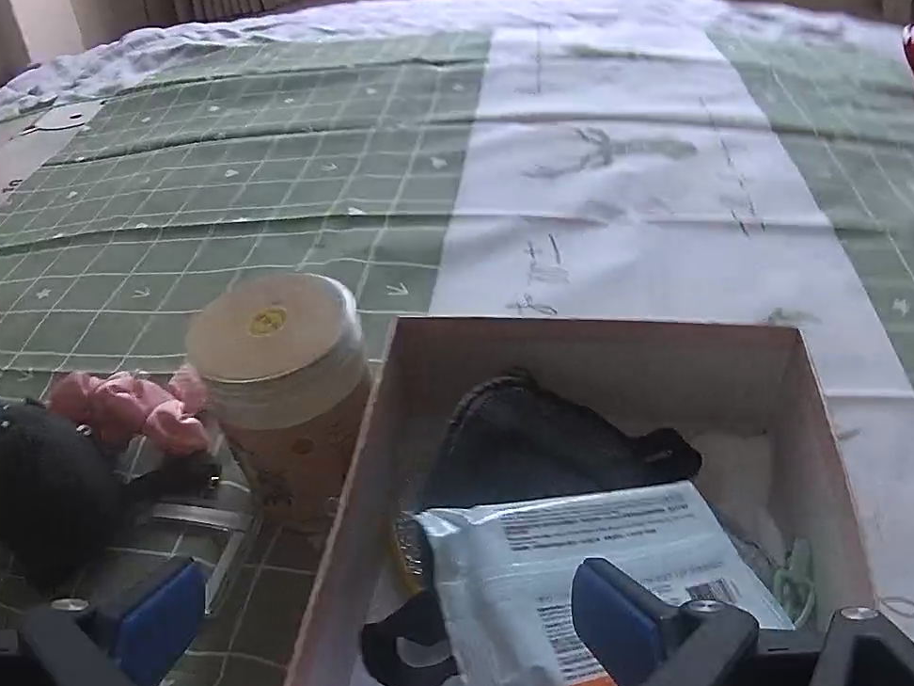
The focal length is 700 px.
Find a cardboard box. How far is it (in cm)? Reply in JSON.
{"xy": [740, 383], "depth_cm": 30.4}
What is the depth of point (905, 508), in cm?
27.1
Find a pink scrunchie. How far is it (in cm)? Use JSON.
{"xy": [123, 405], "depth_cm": 34.2}
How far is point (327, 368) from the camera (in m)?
0.275
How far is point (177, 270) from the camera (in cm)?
51.9
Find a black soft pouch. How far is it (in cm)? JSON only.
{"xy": [515, 442], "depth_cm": 28.8}
